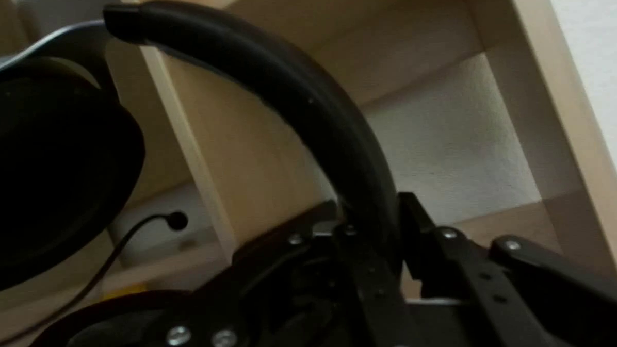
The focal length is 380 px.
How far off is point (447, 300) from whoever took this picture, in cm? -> Depth: 9.8cm.
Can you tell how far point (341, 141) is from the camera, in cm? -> The camera is 12.1cm from point (341, 141).
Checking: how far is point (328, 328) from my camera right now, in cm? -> It's about 8.7cm away.
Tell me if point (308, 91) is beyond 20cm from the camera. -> no
